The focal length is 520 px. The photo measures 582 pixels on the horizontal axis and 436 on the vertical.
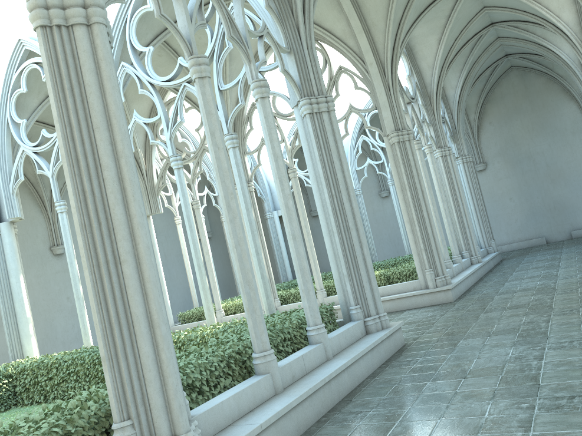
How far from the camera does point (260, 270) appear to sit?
888 centimetres

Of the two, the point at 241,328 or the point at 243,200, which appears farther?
the point at 243,200

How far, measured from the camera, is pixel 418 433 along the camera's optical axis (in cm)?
440

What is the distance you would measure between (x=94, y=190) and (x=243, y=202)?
508 centimetres

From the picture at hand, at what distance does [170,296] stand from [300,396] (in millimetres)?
18324

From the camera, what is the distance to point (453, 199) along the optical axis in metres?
16.1

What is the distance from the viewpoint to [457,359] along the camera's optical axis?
21.4ft

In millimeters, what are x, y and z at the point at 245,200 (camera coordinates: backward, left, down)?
(-8992, 780, -309)

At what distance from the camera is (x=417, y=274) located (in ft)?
42.0

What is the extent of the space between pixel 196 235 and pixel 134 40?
13.0ft

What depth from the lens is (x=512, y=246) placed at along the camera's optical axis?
22.9 m

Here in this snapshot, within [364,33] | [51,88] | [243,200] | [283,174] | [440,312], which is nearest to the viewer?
[51,88]

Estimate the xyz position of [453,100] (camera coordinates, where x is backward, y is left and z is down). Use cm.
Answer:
(-1918, -597, -431)

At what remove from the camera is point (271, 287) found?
14.2 meters

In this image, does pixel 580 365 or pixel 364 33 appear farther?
pixel 364 33

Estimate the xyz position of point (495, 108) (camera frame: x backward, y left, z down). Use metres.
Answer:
(-23.17, -9.06, -4.84)

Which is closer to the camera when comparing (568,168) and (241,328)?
(241,328)

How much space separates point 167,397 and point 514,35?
59.9 feet

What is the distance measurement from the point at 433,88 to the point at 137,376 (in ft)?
47.4

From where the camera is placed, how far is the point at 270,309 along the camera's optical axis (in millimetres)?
8827

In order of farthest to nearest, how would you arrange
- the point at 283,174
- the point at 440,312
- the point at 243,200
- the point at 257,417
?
the point at 440,312
the point at 243,200
the point at 283,174
the point at 257,417

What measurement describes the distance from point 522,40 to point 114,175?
712 inches

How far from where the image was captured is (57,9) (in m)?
4.05
